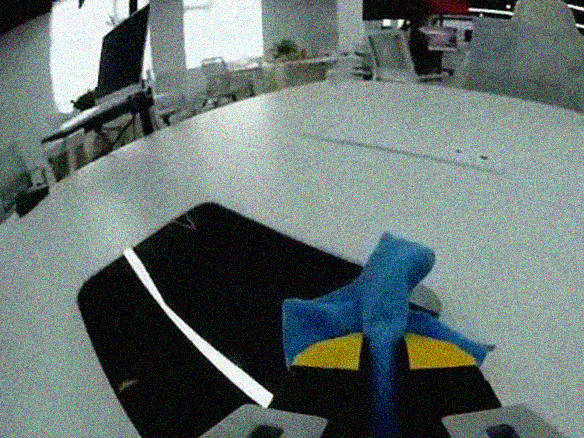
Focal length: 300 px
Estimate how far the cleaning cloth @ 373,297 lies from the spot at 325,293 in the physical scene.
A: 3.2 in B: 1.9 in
B: 1.9 in
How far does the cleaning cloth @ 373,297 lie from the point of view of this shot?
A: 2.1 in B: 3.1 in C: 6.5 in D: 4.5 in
D: 4.5 in
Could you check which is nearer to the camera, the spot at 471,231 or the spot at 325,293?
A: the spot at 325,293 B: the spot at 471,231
A: the spot at 325,293
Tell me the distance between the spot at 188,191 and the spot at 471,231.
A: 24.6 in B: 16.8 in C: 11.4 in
C: 11.4 in
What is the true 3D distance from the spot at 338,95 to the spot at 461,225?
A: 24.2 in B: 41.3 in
A: 24.2 in
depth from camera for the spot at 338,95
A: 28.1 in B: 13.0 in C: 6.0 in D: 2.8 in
A: 28.1 in
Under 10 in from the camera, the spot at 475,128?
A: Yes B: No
B: No
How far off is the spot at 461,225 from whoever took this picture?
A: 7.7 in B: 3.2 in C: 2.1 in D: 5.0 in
A: 7.7 in
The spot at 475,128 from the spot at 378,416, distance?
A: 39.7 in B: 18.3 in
B: 18.3 in
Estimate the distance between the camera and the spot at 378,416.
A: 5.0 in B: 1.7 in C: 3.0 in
C: 3.0 in
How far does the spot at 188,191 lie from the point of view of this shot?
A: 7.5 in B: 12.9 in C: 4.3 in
B: 12.9 in
